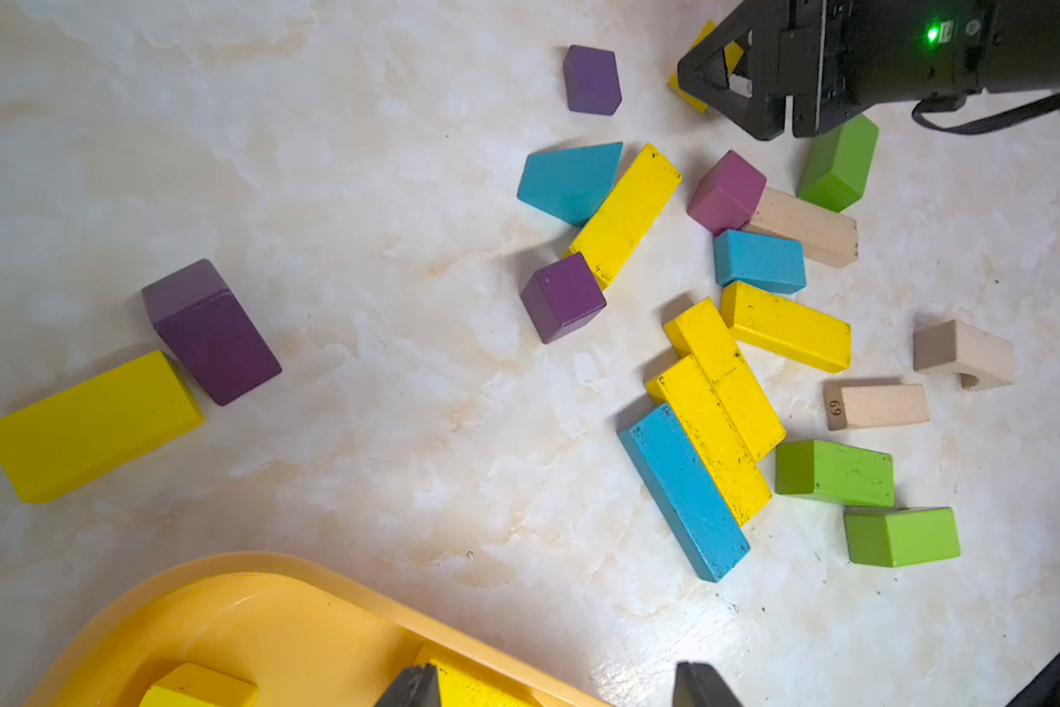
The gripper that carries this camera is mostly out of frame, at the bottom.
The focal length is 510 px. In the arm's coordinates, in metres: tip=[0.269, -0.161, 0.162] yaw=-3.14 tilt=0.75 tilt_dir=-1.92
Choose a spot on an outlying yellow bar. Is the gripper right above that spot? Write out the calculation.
Outlying yellow bar: pixel (111, 419)
Spot straight below the gripper: (449, 602)
Error right in the picture ≈ -0.133 m
Error up in the picture ≈ 0.068 m
Picture right, in the arm's axes = (cos(yaw), sin(yaw)) = (cos(-3.14), sin(-3.14)) = (-1.000, -0.002)
Picture up, in the arm's axes = (-sin(yaw), cos(yaw)) = (0.002, -1.000)
Move = error right * picture right + error up * picture up = -0.133 * (-1.000, -0.002) + 0.068 * (0.002, -1.000) = (0.133, -0.068) m
Goal = tip + move = (0.269, -0.161) + (0.133, -0.068) = (0.402, -0.229) m
Distance to move = sqrt(0.133^2 + (-0.068)^2) = 0.149 m
Lined up (within 0.02 m)? 0.149 >= 0.02, so no
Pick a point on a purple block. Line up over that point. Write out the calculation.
Purple block: pixel (201, 322)
Spot straight below the gripper: (449, 602)
Error right in the picture ≈ -0.105 m
Error up in the picture ≈ 0.104 m
Picture right, in the arm's axes = (cos(yaw), sin(yaw)) = (cos(-3.14), sin(-3.14)) = (-1.000, -0.002)
Picture up, in the arm's axes = (-sin(yaw), cos(yaw)) = (0.002, -1.000)
Move = error right * picture right + error up * picture up = -0.105 * (-1.000, -0.002) + 0.104 * (0.002, -1.000) = (0.105, -0.104) m
Goal = tip + move = (0.269, -0.161) + (0.105, -0.104) = (0.374, -0.265) m
Distance to move = sqrt(0.105^2 + (-0.104)^2) = 0.148 m
Already lined up (within 0.02 m)? 0.148 >= 0.02, so no
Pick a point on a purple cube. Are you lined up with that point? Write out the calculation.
Purple cube: pixel (563, 296)
Spot straight below the gripper: (449, 602)
Error right in the picture ≈ 0.045 m
Error up in the picture ≈ 0.136 m
Picture right, in the arm's axes = (cos(yaw), sin(yaw)) = (cos(-3.14), sin(-3.14)) = (-1.000, -0.002)
Picture up, in the arm's axes = (-sin(yaw), cos(yaw)) = (0.002, -1.000)
Move = error right * picture right + error up * picture up = 0.045 * (-1.000, -0.002) + 0.136 * (0.002, -1.000) = (-0.045, -0.136) m
Goal = tip + move = (0.269, -0.161) + (-0.045, -0.136) = (0.224, -0.297) m
Distance to move = sqrt((-0.045)^2 + (-0.136)^2) = 0.143 m
Lined up (within 0.02 m)? 0.143 >= 0.02, so no
